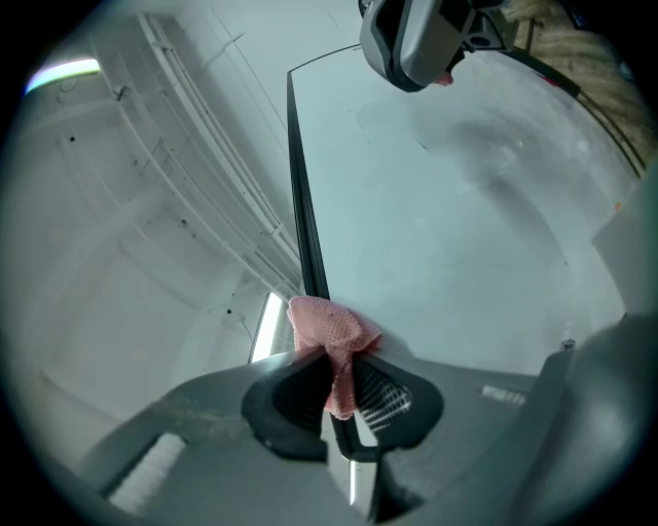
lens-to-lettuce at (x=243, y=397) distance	not in this picture
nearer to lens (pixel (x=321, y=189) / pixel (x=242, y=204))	pixel (x=321, y=189)
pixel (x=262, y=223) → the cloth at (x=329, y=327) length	1.969m
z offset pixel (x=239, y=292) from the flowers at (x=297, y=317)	no flowers in view
